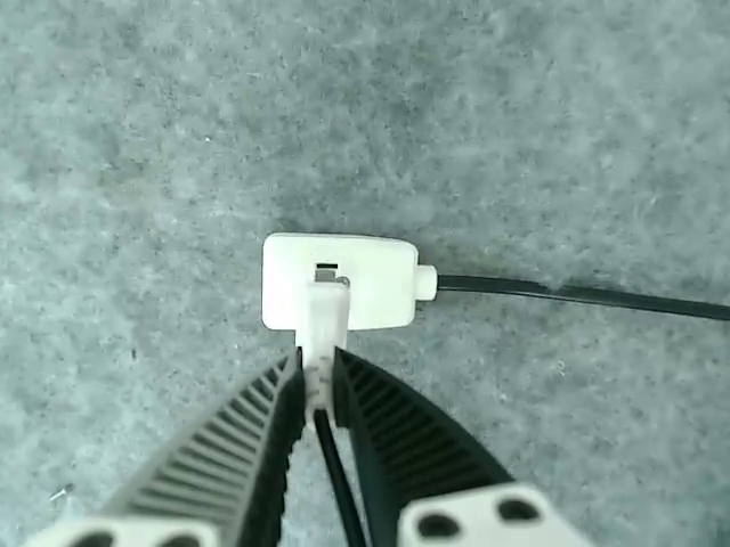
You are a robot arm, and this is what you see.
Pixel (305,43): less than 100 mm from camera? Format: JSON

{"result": false}

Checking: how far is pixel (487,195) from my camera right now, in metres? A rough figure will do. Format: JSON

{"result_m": 0.17}

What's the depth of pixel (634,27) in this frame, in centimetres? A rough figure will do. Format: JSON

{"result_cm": 15}

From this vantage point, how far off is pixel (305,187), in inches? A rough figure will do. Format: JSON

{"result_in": 7}

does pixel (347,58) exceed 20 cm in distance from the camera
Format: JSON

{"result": false}

